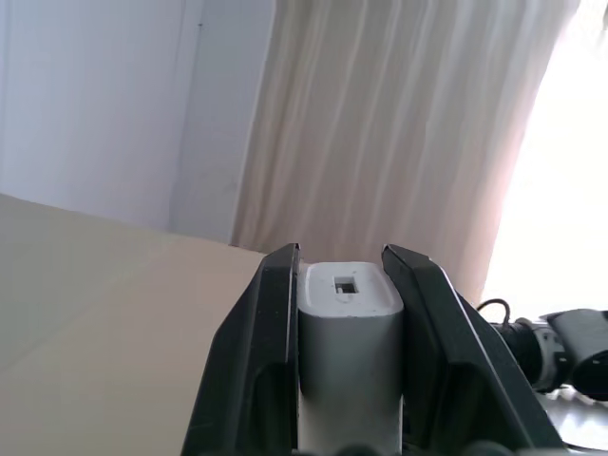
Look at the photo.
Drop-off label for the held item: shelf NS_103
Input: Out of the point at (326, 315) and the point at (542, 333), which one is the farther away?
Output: the point at (542, 333)
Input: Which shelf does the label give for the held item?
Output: The label gives shelf NS_103.
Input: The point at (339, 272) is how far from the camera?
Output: ~8.5 centimetres
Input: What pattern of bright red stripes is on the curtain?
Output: The curtain has no bright red stripes; it is a plain, pale beige-pink with soft folds.
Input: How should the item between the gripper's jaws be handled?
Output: Hold it firmly but gently by its sides, and keep anything from being poked into the slot in its end.
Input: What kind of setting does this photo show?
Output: It shows an indoor space with a pale wall, a long curtain and a plain light-coloured surface.
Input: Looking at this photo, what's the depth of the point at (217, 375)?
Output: ~5.8 centimetres
